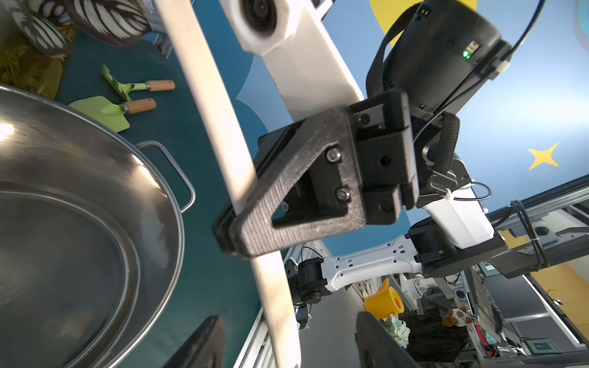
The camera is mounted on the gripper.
Q1. Next: the surface at x=85, y=230 or the surface at x=339, y=262, which is closer to the camera?
A1. The surface at x=85, y=230.

Q2. What's the distance to the surface at x=377, y=126 from the camera position?
A2. 10.7 centimetres.

Q3. In this picture, how far from the camera is the surface at x=335, y=355?
A3. 57.5 centimetres.

